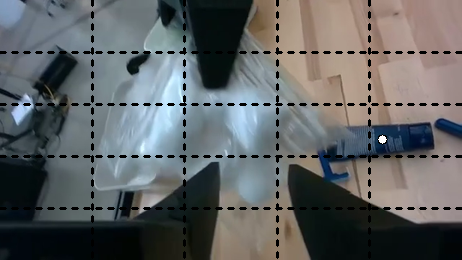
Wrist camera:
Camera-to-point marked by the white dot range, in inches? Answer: 9.6
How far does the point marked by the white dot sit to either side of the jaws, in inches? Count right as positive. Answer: 5.8
